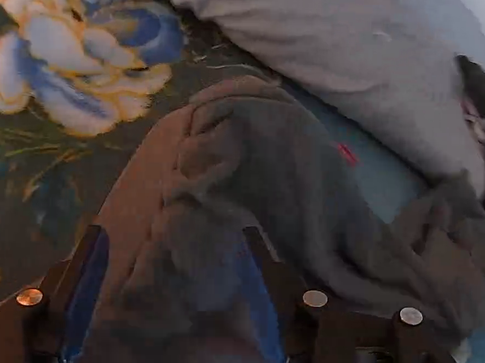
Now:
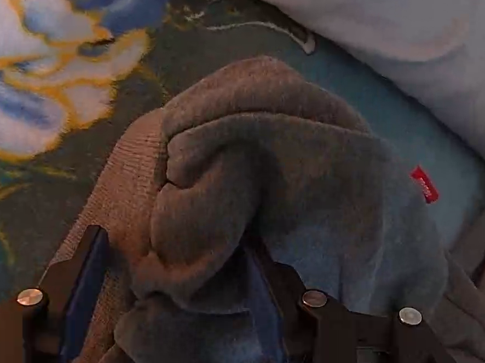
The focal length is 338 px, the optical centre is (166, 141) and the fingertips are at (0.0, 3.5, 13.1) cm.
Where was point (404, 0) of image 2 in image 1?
[343, 50]
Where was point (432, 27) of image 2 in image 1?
[363, 68]
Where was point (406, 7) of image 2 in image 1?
[344, 54]
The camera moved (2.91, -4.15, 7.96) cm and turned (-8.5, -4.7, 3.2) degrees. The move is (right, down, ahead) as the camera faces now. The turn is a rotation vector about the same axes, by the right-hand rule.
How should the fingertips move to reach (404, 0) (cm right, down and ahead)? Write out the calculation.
Match in image 1: (343, 50)
Lens distortion: too large to triangulate
Depth by eye ≈ 14.1 cm
Right of the camera ≈ 13.3 cm
Down from the camera ≈ -7.8 cm
From the fingertips = (right, down, depth) - fingertips = (13.3, -7.8, 14.1) - (0.0, 3.5, 13.1) = (13.3, -11.3, 1.0) cm
Would the fingertips close on that exact spot? no
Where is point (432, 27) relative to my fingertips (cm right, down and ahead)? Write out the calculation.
Match in image 1: (363, 68)
Lens distortion: too large to triangulate
Depth by eye ≈ 14.1 cm
Right of the camera ≈ 15.3 cm
Down from the camera ≈ -6.6 cm
From the fingertips = (right, down, depth) - fingertips = (15.3, -6.6, 14.1) - (0.0, 3.5, 13.1) = (15.3, -10.1, 1.0) cm
Would the fingertips close on that exact spot? no
